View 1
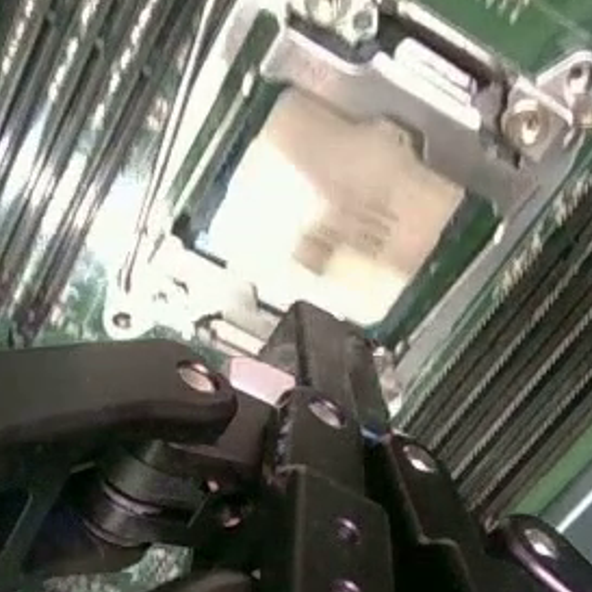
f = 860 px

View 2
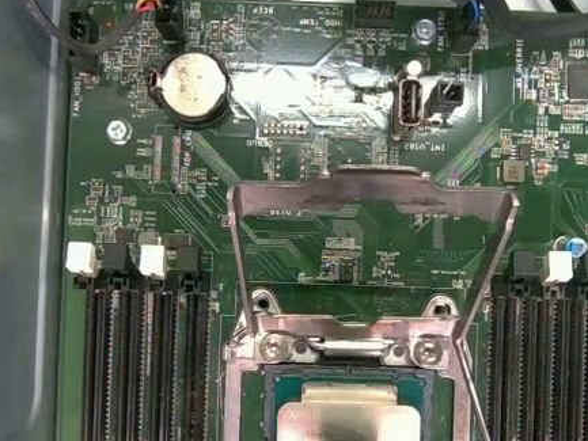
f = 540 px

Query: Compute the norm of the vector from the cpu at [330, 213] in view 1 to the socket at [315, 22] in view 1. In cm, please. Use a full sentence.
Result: The straight-line distance between the cpu at [330, 213] in view 1 and the socket at [315, 22] in view 1 is 3.7 centimeters.
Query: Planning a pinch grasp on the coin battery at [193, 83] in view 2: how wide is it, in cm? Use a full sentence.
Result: From the image, the width of the coin battery at [193, 83] in view 2 is estimated at 2.4 centimeters.
